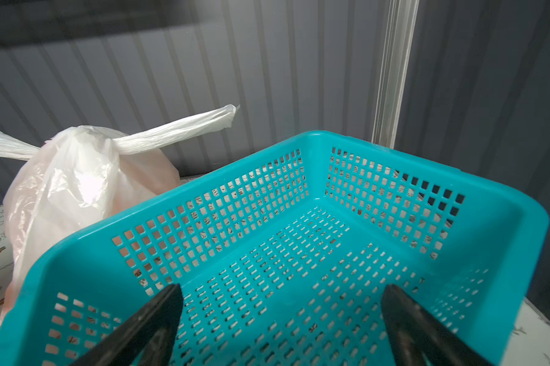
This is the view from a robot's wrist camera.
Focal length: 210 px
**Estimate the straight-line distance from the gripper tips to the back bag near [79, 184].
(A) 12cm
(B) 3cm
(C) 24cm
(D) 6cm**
(C)

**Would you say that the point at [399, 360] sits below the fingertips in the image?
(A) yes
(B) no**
(A)

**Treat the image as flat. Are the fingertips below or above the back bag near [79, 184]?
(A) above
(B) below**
(B)

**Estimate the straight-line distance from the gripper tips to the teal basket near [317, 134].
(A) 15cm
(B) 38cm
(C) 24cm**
(C)

